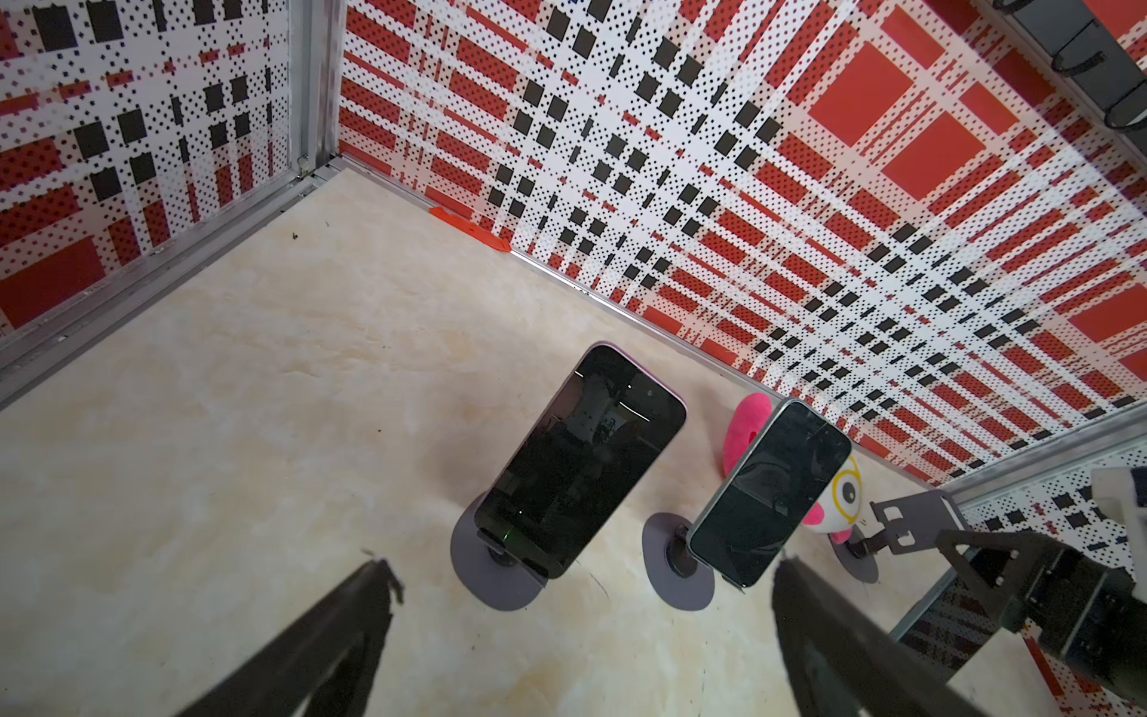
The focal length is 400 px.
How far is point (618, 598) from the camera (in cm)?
34.3
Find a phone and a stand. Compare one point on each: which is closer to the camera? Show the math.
Phone: at (611, 419), depth ≈ 24.1 cm
Stand: at (499, 581), depth ≈ 30.6 cm
Compare the depths: 24.1 < 30.6
Closer: phone
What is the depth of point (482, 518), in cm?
26.4
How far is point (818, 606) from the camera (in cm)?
7.7
